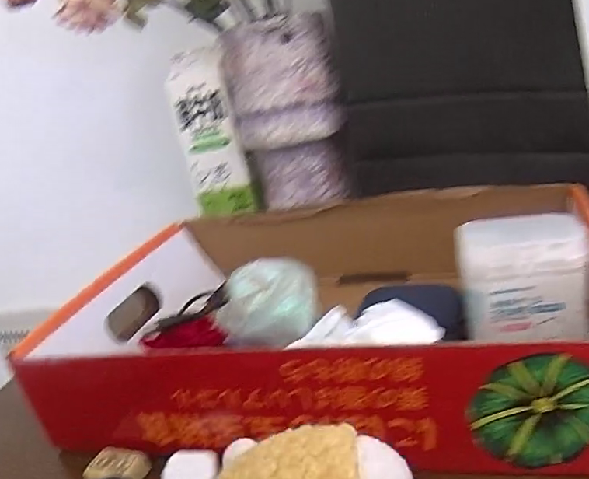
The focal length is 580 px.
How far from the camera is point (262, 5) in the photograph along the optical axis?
606 millimetres

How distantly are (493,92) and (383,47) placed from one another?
0.119m

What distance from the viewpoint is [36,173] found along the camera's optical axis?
38.95 inches

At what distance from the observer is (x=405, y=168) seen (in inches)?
23.64

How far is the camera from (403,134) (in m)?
0.591

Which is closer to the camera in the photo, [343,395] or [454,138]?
[343,395]

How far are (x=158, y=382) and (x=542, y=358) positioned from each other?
0.578 feet

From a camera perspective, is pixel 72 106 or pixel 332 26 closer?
pixel 332 26

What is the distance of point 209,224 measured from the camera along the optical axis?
495 mm

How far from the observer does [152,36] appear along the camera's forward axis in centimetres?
79.8

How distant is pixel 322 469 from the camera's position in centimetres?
11.3

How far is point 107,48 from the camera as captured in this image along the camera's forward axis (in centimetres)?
83.4

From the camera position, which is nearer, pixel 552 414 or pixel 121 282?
pixel 552 414

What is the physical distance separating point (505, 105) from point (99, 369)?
17.50 inches

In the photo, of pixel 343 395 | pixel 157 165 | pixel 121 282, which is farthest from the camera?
pixel 157 165

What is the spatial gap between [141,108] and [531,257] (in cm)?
71.1

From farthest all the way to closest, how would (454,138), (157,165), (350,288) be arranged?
(157,165), (454,138), (350,288)

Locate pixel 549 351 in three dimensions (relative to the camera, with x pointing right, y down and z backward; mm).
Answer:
(96, 38, -200)

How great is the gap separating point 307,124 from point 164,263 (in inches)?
9.89

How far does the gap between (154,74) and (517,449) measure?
75.1 centimetres

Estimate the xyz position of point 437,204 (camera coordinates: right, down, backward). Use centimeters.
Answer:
(10.5, -2.9, -42.4)

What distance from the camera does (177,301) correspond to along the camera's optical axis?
0.452 metres

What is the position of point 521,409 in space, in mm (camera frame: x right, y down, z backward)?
(92, 65, -212)
